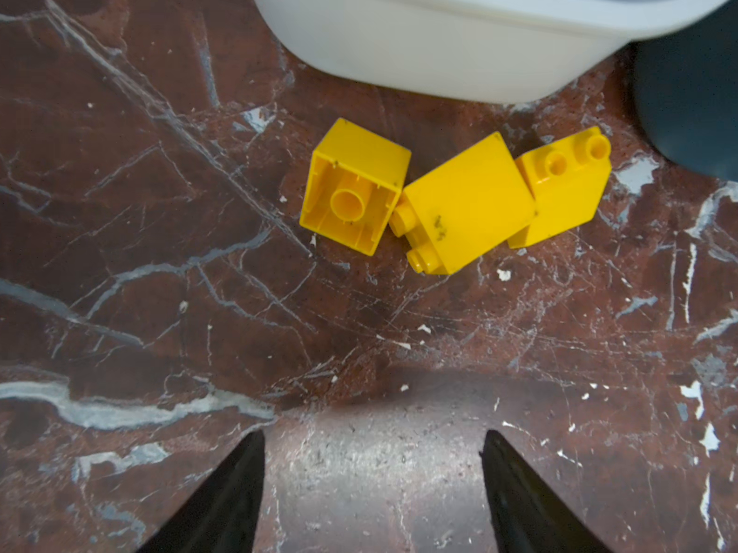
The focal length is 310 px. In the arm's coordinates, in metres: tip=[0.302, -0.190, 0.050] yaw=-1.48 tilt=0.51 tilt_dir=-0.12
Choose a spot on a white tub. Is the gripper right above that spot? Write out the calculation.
White tub: at (481, 48)
Going straight down, the gripper lands at: (360, 400)
Error right in the image ≈ 0.031 m
Error up in the image ≈ 0.111 m
Image right, in the arm's axes = (cos(yaw), sin(yaw)) = (cos(-1.48), sin(-1.48)) = (0.091, -0.996)
Image up, in the arm's axes = (-sin(yaw), cos(yaw)) = (0.996, 0.091)
Move = error right · image right + error up · image up = 0.031 · (0.091, -0.996) + 0.111 · (0.996, 0.091) = (0.113, -0.021) m
Goal = tip + move = (0.302, -0.190) + (0.113, -0.021) = (0.415, -0.211) m
Distance to move = √(0.113² + (-0.021)²) = 0.115 m
Lined up (within 0.02 m)? 0.115 ≥ 0.02, so no
